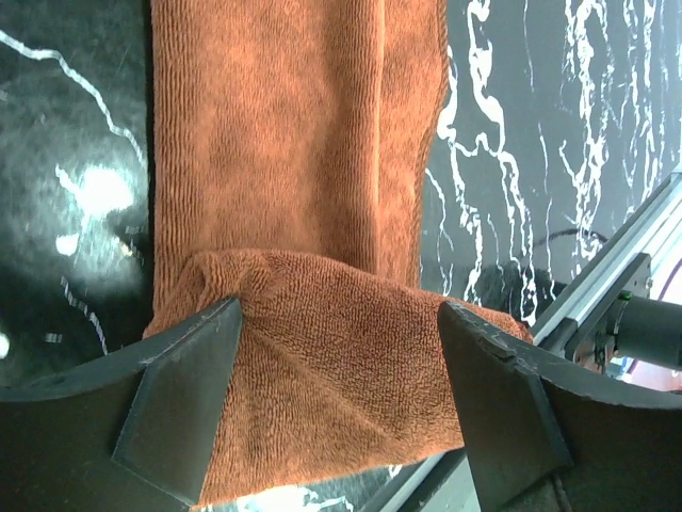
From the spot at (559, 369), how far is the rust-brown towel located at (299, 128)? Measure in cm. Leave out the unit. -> 13
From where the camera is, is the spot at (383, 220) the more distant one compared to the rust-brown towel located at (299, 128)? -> yep
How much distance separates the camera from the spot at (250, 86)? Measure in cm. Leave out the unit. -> 15
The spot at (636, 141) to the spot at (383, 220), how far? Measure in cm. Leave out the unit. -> 37
